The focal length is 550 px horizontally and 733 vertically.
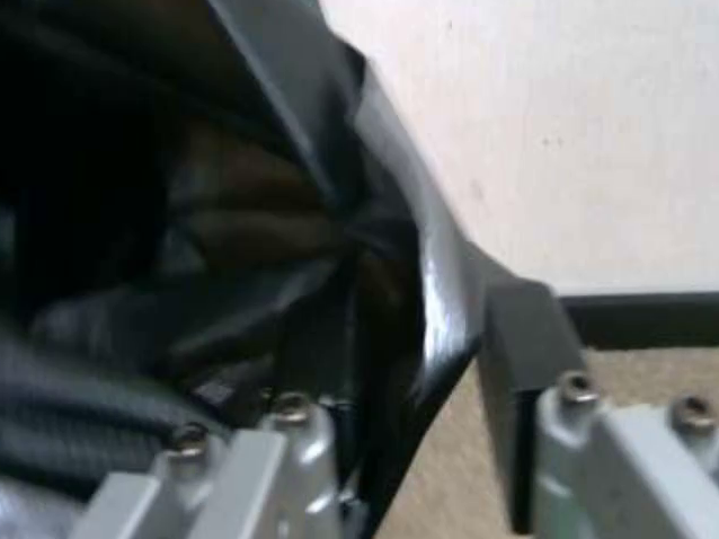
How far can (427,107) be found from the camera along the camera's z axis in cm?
48.9

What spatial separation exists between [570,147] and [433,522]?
285 millimetres

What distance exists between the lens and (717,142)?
1.630 feet

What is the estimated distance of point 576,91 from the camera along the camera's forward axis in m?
0.478

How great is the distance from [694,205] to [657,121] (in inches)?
3.53

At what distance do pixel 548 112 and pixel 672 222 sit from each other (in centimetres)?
16.8

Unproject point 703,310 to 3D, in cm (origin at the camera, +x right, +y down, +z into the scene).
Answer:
(37.6, 3.4, 59.3)

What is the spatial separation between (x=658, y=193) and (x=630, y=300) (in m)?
0.104

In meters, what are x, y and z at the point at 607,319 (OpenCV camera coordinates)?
(0.274, 0.041, 0.604)

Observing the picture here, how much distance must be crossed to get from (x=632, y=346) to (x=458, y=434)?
231 millimetres

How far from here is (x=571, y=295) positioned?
589 millimetres

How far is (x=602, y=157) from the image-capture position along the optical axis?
508 mm

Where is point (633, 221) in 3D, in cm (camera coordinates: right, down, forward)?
(27.3, -3.6, 54.1)

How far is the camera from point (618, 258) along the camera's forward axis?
0.564 metres

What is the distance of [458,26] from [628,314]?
0.320m

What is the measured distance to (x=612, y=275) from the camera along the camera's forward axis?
575mm

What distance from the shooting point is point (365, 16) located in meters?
0.451

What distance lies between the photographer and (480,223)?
1.793 ft
